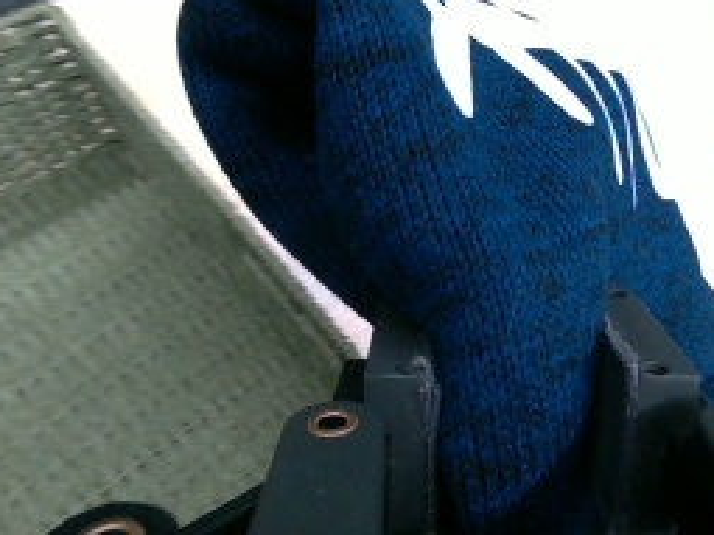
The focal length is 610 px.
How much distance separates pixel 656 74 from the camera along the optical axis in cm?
50.8

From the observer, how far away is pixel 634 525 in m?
0.074

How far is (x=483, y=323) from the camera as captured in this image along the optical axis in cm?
8.0

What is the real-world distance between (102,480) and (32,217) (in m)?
0.171

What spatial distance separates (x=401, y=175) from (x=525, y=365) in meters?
0.030

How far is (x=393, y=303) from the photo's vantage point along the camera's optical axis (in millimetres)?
90

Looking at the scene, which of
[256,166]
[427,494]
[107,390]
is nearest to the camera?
[427,494]

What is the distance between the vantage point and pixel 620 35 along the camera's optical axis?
523mm

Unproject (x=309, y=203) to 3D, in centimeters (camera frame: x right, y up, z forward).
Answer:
(-0.7, 1.1, 10.5)

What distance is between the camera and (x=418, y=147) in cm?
8.3

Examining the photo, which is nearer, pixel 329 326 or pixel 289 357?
pixel 329 326

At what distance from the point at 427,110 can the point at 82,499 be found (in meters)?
0.338

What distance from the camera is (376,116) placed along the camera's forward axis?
0.084 m

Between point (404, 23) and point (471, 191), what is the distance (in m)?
0.027

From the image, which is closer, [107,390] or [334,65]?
[334,65]

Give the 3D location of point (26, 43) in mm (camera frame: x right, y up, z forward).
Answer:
(-165, 113, 340)

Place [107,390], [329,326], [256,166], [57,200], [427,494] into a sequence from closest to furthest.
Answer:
[427,494] < [256,166] < [329,326] < [107,390] < [57,200]

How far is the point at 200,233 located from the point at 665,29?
1.469ft

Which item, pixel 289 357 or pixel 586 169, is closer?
pixel 586 169

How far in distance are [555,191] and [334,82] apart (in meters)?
0.036

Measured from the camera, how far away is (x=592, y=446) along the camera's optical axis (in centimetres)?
8.1

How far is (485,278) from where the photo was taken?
0.263 feet

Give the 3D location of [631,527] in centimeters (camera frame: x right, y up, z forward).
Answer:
(3.6, -3.4, 7.5)
